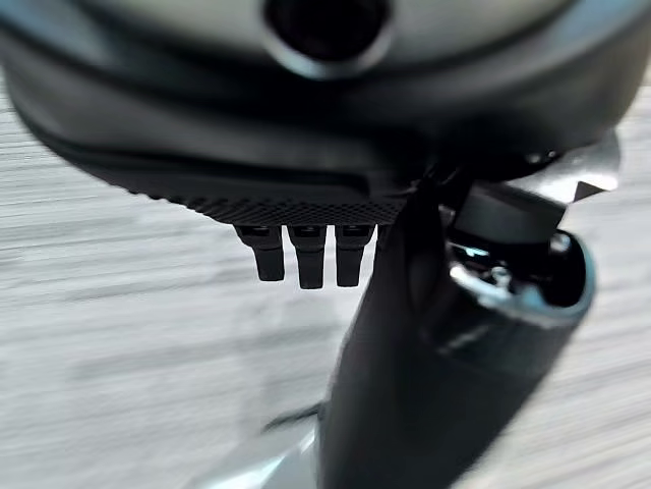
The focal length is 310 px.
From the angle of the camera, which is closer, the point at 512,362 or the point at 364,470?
the point at 512,362

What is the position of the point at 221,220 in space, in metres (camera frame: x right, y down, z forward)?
(-0.036, -0.011, 0.093)

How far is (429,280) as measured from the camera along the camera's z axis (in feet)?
0.207

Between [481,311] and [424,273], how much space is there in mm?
13

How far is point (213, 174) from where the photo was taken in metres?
0.061

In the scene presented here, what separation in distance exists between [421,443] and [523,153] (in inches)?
2.83

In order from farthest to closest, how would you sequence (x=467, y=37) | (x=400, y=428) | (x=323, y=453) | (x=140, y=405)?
1. (x=140, y=405)
2. (x=323, y=453)
3. (x=400, y=428)
4. (x=467, y=37)

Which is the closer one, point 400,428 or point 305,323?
point 400,428

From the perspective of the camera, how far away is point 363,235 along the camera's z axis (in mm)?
131

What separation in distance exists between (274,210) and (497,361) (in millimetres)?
64

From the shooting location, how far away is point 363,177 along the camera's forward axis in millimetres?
63

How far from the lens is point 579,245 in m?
0.066

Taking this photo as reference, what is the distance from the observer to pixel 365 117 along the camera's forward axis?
0.051m

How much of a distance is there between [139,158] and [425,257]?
57mm

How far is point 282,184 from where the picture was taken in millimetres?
66

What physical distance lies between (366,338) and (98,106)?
73mm

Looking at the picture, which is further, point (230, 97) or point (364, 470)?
point (364, 470)

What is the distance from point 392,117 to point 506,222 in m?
0.031

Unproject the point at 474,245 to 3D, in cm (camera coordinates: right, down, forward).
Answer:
(2.8, -0.2, 6.4)

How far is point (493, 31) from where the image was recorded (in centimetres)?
4.3

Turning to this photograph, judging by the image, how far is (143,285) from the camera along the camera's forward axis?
57.2 centimetres

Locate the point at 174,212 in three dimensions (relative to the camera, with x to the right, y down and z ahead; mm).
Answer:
(-322, -85, 599)

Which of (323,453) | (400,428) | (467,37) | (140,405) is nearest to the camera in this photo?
(467,37)
